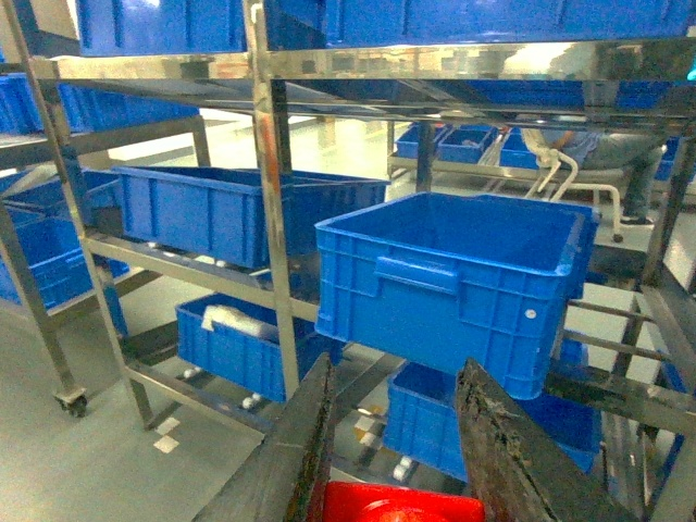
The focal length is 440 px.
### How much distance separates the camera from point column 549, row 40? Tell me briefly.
49.4 cm from the camera.

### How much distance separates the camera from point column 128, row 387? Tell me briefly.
132.8 cm from the camera.

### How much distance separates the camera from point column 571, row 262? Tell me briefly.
50.6 cm from the camera.

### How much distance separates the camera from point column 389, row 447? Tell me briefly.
100.9 cm from the camera.

